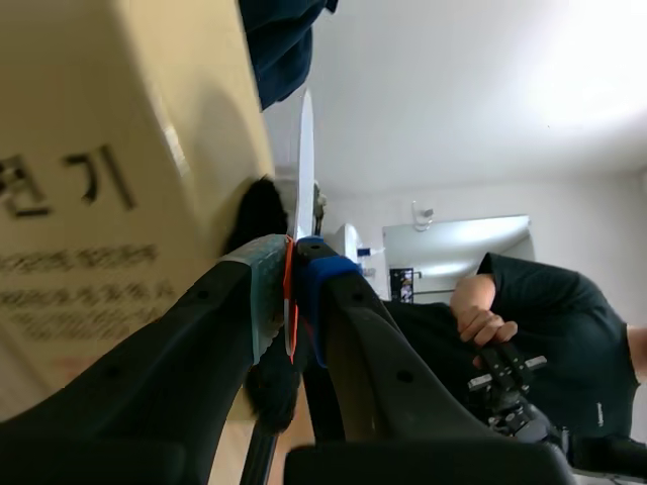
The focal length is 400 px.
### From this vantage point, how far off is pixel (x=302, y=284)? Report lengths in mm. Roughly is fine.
113

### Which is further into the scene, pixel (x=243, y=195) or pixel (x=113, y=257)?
pixel (x=243, y=195)

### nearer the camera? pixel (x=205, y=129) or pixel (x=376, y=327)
pixel (x=376, y=327)

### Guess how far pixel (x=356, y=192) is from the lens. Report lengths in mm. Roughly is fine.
2394

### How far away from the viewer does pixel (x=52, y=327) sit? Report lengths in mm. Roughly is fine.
153

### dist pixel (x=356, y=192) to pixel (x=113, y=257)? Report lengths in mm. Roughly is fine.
2295

